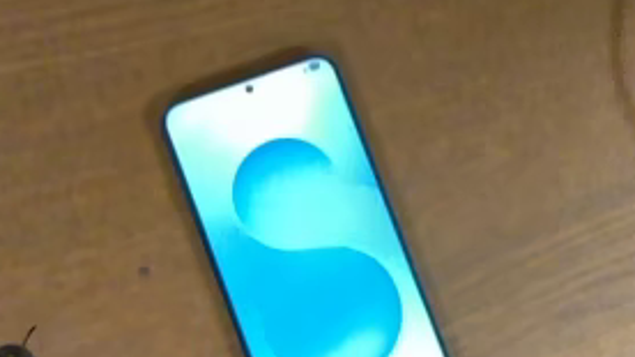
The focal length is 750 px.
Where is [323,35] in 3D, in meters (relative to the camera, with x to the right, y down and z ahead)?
(0.003, -0.063, 0.327)

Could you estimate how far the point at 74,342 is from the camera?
0.307m

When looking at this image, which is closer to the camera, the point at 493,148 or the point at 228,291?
the point at 228,291

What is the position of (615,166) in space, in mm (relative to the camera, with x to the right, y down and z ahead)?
(139, -5, 336)

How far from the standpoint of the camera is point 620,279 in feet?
1.088

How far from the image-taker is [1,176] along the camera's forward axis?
310 mm

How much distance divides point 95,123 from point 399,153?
126 millimetres

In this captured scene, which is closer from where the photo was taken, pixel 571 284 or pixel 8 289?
pixel 8 289

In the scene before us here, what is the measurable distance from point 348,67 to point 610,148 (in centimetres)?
12.8

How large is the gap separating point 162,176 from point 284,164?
5.0 centimetres

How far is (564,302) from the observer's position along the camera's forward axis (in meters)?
0.328

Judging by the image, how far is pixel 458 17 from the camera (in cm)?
33.3

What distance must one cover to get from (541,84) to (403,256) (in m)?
0.103

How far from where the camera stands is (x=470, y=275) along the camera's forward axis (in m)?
0.325

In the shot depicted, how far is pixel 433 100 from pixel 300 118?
6.1cm

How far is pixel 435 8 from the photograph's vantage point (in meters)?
0.333

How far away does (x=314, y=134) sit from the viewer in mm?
315

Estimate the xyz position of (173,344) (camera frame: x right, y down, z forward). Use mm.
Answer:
(-56, 65, 311)

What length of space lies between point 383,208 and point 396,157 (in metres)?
0.025

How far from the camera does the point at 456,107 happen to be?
0.330m

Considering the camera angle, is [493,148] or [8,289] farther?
[493,148]
